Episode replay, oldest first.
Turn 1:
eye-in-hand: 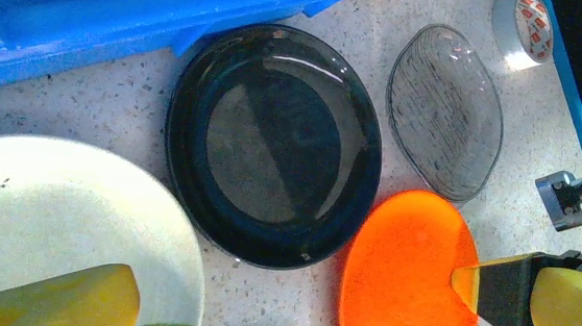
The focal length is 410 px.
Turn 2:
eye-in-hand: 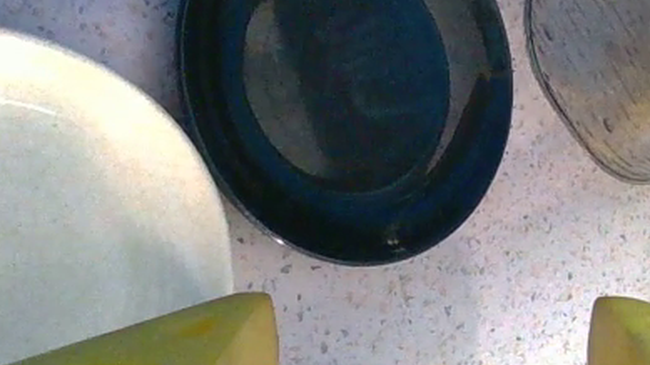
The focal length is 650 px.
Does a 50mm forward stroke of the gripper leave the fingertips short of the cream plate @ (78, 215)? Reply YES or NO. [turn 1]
YES
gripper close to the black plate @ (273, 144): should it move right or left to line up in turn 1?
left
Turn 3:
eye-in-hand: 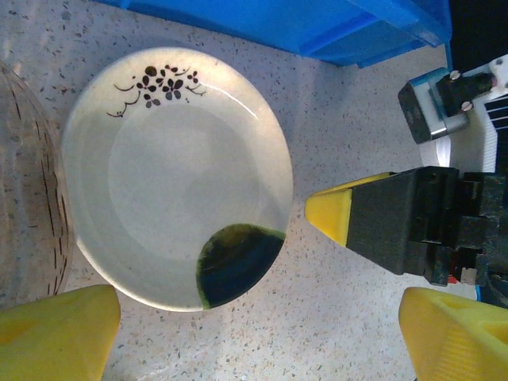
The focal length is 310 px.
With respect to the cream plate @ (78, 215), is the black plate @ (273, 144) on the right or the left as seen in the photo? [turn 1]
right
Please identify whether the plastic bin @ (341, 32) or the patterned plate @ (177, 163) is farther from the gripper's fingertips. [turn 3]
the plastic bin
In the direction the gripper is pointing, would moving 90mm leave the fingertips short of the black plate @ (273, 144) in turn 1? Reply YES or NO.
YES
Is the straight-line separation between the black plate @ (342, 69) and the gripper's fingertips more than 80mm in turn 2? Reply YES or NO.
YES
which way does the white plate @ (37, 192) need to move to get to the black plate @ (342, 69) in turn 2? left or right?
right
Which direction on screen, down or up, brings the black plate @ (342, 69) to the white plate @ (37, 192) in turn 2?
down
